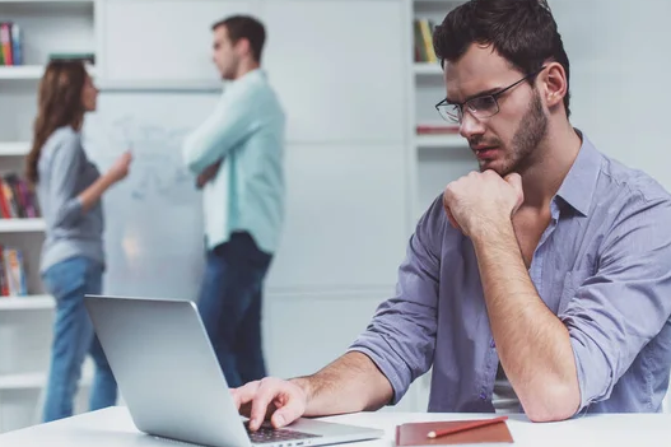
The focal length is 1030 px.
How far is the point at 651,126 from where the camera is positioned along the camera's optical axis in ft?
9.54

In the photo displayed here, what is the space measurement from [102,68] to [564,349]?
343 centimetres

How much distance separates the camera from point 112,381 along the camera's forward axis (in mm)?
4191

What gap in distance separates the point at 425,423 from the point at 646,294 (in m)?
0.46

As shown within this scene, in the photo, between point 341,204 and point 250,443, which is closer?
point 250,443

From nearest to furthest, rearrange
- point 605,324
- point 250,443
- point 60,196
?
point 250,443 → point 605,324 → point 60,196

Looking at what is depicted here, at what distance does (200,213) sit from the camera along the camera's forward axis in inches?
167

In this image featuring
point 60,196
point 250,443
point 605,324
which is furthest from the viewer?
point 60,196

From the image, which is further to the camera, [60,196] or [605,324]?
[60,196]

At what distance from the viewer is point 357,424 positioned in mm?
1377

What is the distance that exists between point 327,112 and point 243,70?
46cm

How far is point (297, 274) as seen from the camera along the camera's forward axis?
4.51 meters

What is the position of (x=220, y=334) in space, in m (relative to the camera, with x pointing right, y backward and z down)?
(-0.45, -4.03, 0.43)

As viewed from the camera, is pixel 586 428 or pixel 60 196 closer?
pixel 586 428

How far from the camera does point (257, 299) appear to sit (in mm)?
4209

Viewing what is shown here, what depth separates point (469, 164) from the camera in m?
4.77

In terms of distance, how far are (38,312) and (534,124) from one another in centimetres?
340

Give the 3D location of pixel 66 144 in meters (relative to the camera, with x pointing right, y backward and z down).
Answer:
(-1.10, -4.21, -0.32)

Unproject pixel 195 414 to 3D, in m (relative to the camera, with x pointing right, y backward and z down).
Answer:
(-0.16, -1.18, 0.22)

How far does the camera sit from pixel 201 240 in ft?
13.9

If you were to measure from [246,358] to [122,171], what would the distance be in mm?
916

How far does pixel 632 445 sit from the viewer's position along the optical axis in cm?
114

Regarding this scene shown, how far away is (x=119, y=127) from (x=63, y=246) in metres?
0.54
